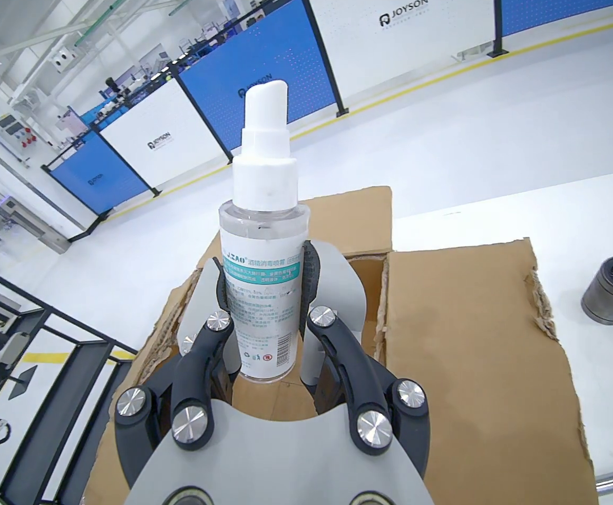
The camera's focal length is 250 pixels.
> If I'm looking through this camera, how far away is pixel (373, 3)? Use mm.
roughly 1916 mm
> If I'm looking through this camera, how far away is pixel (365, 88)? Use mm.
roughly 2376 mm
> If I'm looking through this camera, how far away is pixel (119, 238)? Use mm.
roughly 2913 mm
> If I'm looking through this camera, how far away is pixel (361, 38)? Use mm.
roughly 2091 mm
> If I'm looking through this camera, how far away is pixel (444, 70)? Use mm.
roughly 2245 mm
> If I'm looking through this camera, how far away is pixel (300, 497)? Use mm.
roughly 50 mm
